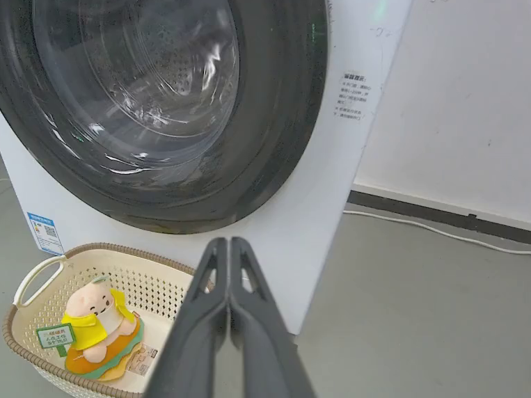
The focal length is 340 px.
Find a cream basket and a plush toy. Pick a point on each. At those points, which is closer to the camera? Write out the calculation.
Cream basket: at (149, 277), depth ≈ 63.6 cm
Plush toy: at (108, 327), depth ≈ 54.2 cm
Compare the depths: 54.2 < 63.6
Answer: plush toy
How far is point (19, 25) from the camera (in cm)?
45.6
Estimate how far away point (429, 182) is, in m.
0.915
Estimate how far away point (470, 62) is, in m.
0.730
